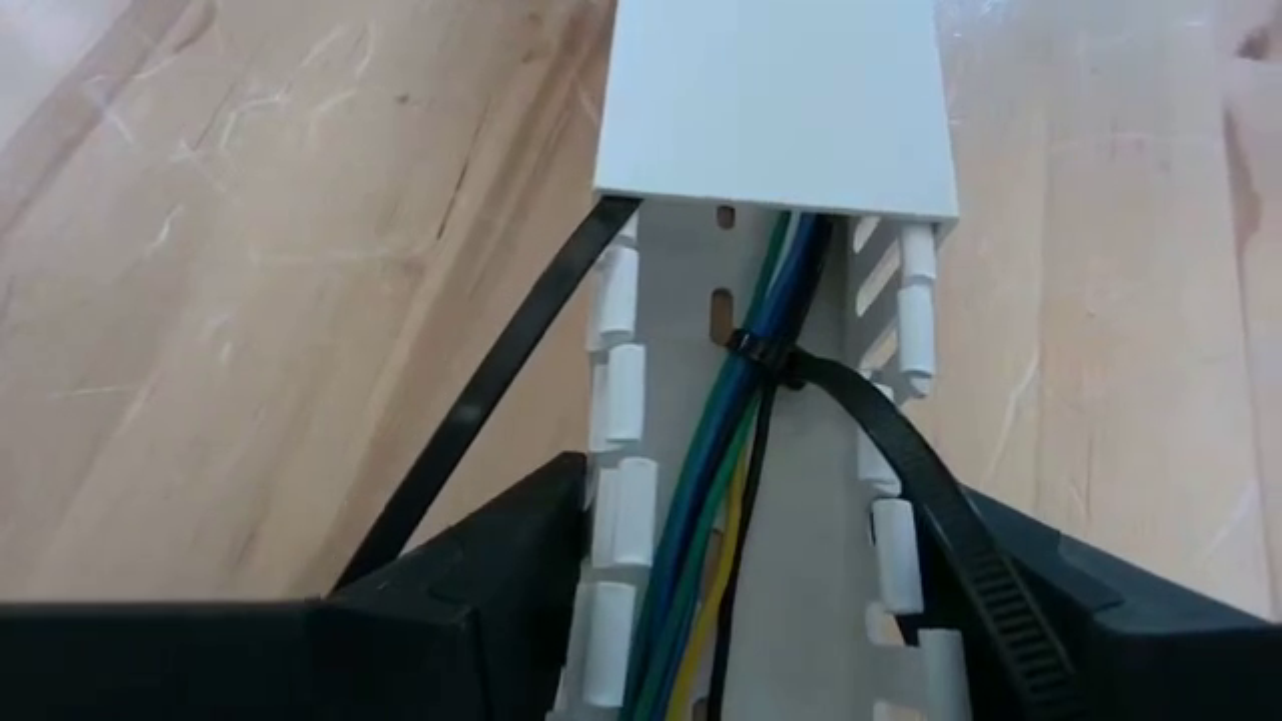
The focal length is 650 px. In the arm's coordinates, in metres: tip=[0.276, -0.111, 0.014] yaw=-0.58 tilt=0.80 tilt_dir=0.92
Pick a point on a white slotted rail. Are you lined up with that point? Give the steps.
White slotted rail: at (617, 381)
Where the gripper would land if lowered vertically: (697, 494)
Gap right in the image ≈ -0.015 m
Gap up in the image ≈ 0.007 m
Image right, in the arm's axes = (cos(yaw), sin(yaw)) = (cos(-0.58), sin(-0.58)) = (0.836, -0.548)
Image up, in the arm's axes = (-sin(yaw), cos(yaw)) = (0.548, 0.836)
Move = gap right · image right + gap up · image up = -0.015 · (0.836, -0.548) + 0.007 · (0.548, 0.836) = (-0.009, 0.014) m
Goal = tip + move = (0.276, -0.111) + (-0.009, 0.014) = (0.267, -0.097) m
Length of the move = √((-0.009)² + 0.014²) = 0.017 m
Lined up (within 0.02 m)? 0.017 < 0.02, so yes
